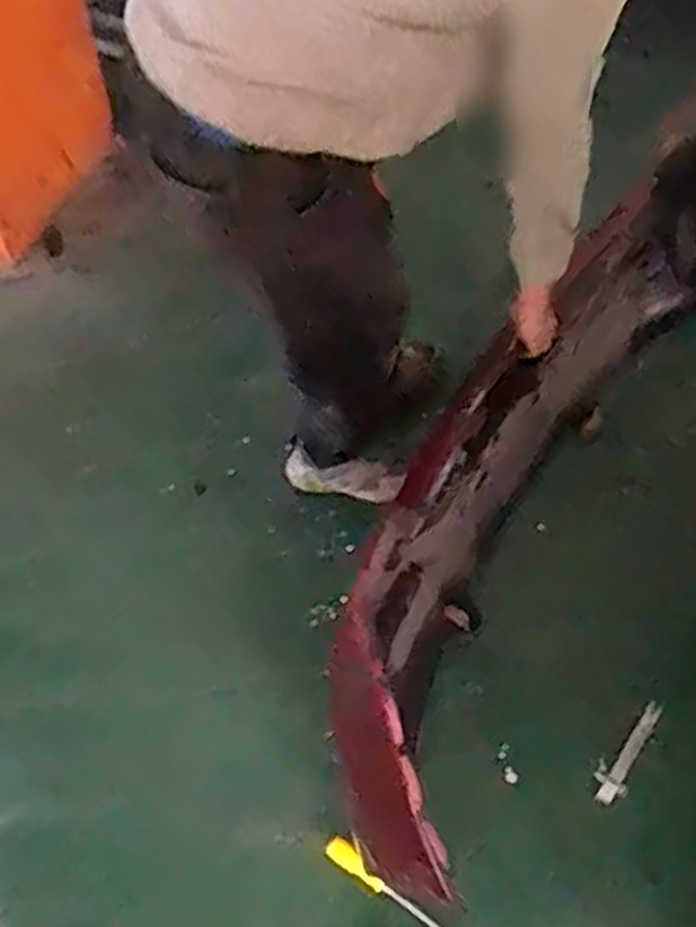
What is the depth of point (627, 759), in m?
1.469
